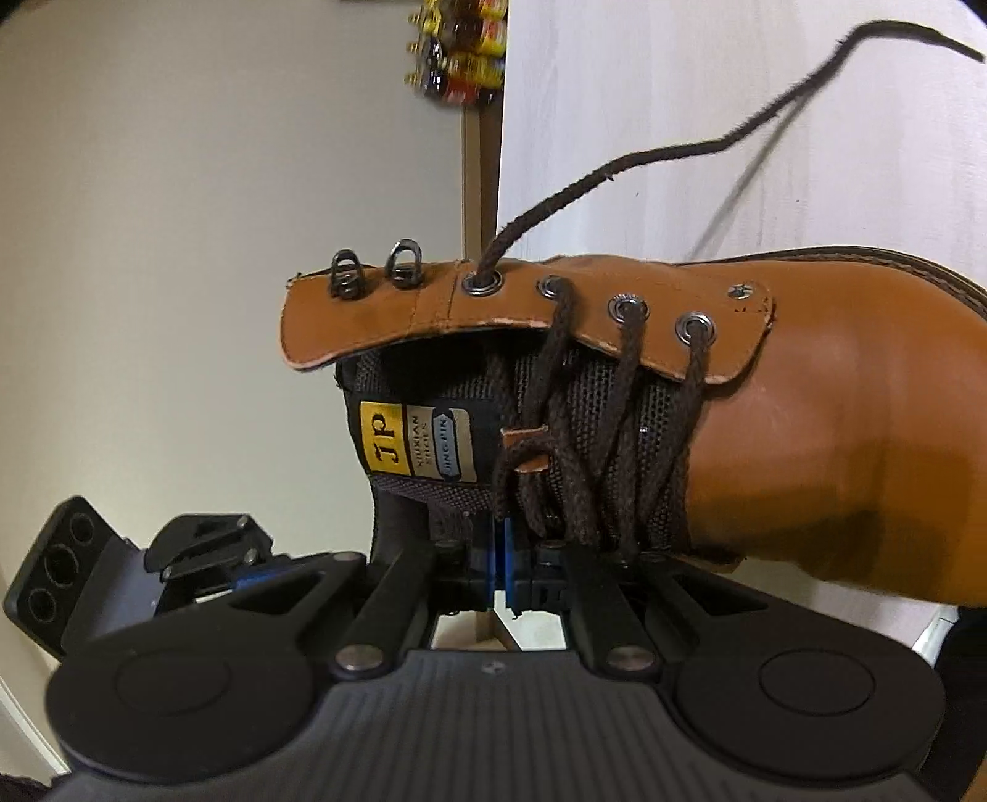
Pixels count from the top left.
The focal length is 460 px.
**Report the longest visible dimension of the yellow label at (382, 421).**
Approximately 0.8 inches

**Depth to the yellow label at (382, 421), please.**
Approximately 5.1 inches

